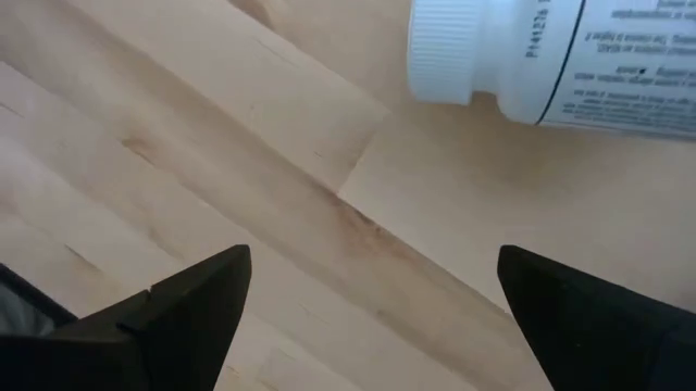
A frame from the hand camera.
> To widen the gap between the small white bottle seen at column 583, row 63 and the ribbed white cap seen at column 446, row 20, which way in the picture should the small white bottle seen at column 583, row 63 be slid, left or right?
right
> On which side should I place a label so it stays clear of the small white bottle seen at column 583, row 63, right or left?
left
